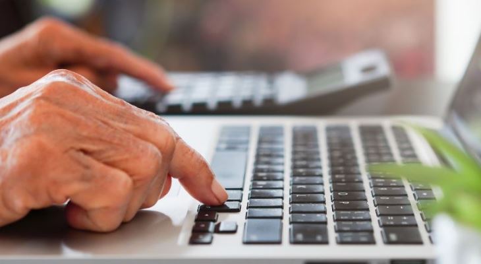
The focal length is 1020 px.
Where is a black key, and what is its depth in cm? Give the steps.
Pixel: (263, 231)
Opposite edges: (244, 232), (281, 230)
Size in pixels = sqrt((281 - 244)**2 + (232 - 230)**2) = 37 px
True size ~ 1.6 cm
Depth = focal length * true size / size in pixels = 1020 * 1.6 / 37 = 44.1 cm
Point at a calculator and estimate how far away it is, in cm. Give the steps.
Pixel: (265, 89)
Opposite edges: (119, 97), (390, 77)
Size in pixels = sqrt((390 - 119)**2 + (97 - 77)**2) = 272 px
True size ~ 17.1 cm
Depth = focal length * true size / size in pixels = 1020 * 17.1 / 272 = 64.1 cm
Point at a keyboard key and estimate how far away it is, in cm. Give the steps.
Pixel: (401, 235)
Opposite edges: (381, 233), (420, 236)
Size in pixels = sqrt((420 - 381)**2 + (236 - 233)**2) = 39 px
True size ~ 1.7 cm
Depth = focal length * true size / size in pixels = 1020 * 1.7 / 39 = 44.5 cm
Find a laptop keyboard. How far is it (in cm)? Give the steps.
Pixel: (314, 187)
Opposite edges: (219, 181), (431, 191)
Size in pixels = sqrt((431 - 219)**2 + (191 - 181)**2) = 212 px
True size ~ 10.1 cm
Depth = focal length * true size / size in pixels = 1020 * 10.1 / 212 = 48.6 cm
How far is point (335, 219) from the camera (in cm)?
45.3
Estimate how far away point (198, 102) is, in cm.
62.5
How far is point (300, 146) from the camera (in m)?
0.553
